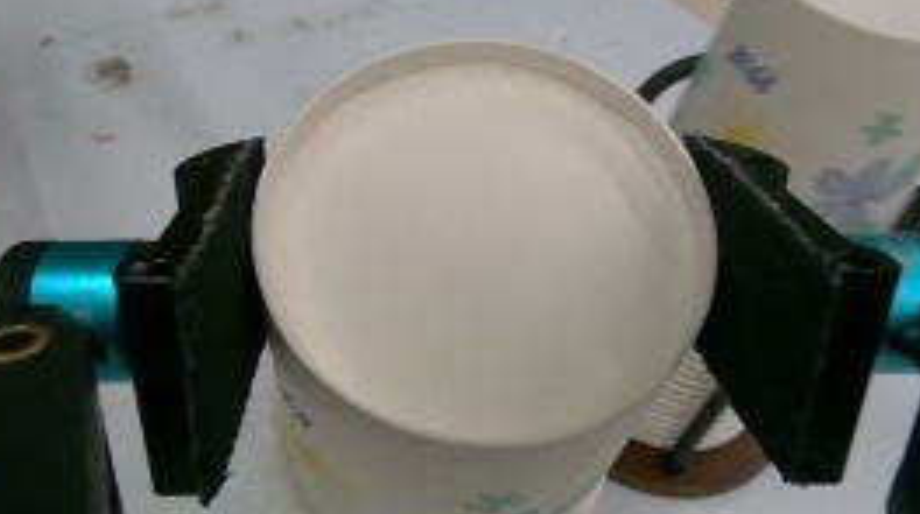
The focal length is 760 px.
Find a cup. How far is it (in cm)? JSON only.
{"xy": [466, 239], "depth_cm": 9.2}
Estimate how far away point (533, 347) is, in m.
0.086
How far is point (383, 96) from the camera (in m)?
0.101
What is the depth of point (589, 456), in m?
0.090
